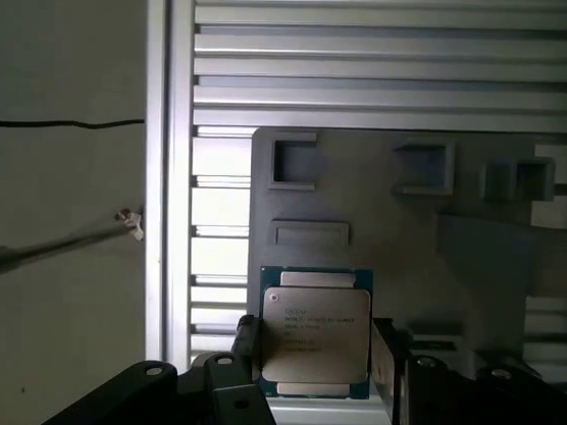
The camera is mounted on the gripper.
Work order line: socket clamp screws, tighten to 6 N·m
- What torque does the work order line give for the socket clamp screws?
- The work order gives 6 N·m.
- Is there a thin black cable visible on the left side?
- Yes, a thin black cable runs in from the left edge.
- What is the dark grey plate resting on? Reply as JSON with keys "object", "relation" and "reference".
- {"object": "dark grey plate", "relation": "on", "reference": "slotted metal surface"}
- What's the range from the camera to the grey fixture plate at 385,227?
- 31.1 centimetres
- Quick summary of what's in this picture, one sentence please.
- A black gripper holds a CPU over a dark grey plate with raised holders, which sits on a slotted metal surface.
